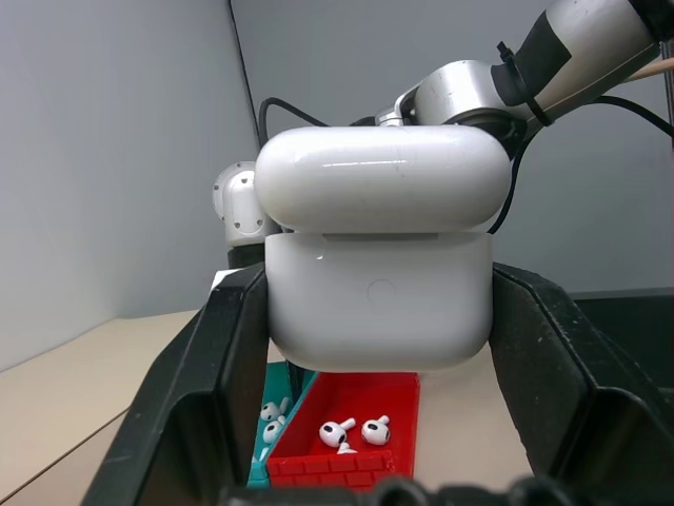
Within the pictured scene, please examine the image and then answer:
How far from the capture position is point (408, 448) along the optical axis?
26.5cm

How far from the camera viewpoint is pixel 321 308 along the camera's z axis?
89 mm

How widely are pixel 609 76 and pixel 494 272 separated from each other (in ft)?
0.792

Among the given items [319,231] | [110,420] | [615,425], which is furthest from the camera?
[110,420]

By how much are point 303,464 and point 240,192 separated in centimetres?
20.0

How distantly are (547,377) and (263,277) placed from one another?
58mm

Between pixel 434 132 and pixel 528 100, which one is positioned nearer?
pixel 434 132

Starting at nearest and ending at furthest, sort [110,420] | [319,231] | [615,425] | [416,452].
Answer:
[615,425], [319,231], [416,452], [110,420]

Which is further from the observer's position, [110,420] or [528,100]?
[110,420]

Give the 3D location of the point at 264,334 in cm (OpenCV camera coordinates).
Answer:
(-1.5, 1.7, 9.1)

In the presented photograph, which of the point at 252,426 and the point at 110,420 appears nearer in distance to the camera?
the point at 252,426

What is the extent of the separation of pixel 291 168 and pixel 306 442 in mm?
259

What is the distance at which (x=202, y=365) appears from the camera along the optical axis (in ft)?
0.207

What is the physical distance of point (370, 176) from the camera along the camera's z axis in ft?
0.252

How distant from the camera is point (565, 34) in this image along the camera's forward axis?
0.250 m

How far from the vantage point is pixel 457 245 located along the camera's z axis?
86 millimetres

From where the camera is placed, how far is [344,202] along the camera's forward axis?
79 millimetres

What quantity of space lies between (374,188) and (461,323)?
0.110ft

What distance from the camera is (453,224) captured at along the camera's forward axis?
0.266ft

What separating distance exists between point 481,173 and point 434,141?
10 millimetres

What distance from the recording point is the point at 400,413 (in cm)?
31.4

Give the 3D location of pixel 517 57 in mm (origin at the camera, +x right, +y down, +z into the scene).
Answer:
(124, -135, 281)

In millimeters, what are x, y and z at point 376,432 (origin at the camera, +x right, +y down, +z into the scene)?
(27, 121, 281)
